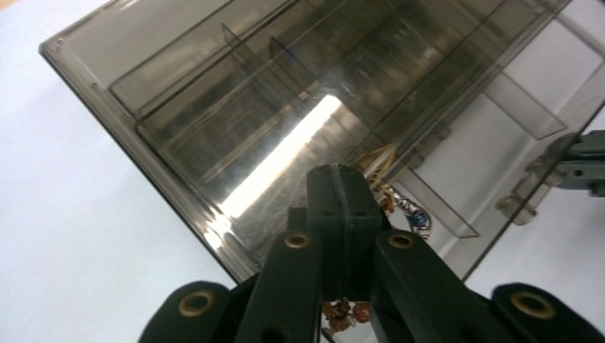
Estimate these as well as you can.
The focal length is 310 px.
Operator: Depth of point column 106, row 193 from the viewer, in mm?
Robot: 208 mm.
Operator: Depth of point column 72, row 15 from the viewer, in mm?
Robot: 235 mm.
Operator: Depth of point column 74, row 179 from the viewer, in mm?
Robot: 208 mm.
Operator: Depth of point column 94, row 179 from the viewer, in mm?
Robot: 209 mm.
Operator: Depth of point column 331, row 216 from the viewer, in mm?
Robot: 83 mm.
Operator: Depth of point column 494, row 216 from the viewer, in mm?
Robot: 224 mm.
